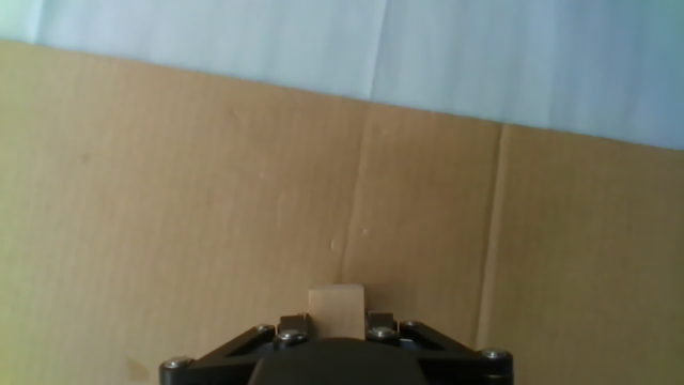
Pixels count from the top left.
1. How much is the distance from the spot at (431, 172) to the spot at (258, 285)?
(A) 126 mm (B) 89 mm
A
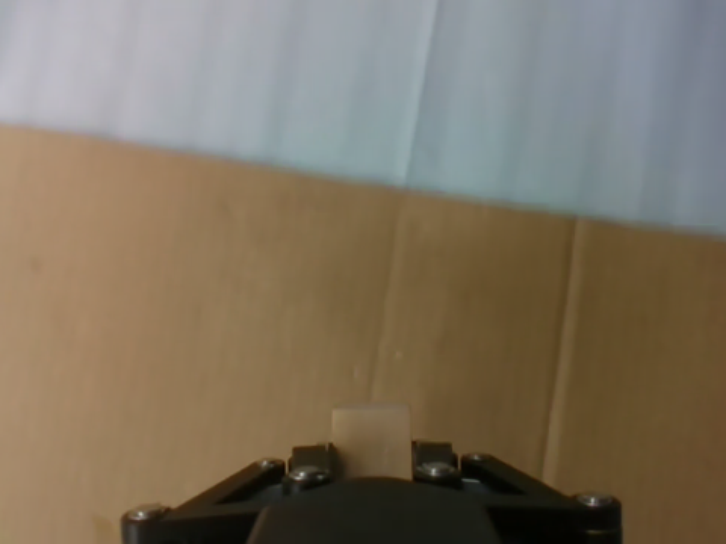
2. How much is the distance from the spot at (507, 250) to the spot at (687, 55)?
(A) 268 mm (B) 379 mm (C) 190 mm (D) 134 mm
D
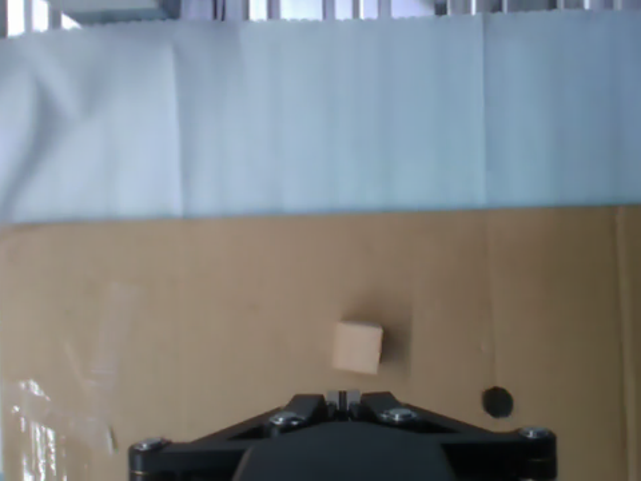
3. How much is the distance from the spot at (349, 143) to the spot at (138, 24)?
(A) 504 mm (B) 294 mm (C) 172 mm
C
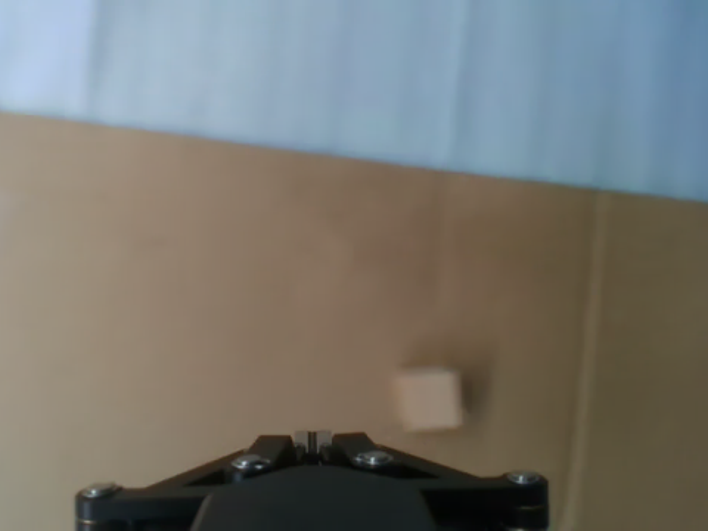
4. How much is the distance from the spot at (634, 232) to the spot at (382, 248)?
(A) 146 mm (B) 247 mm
A
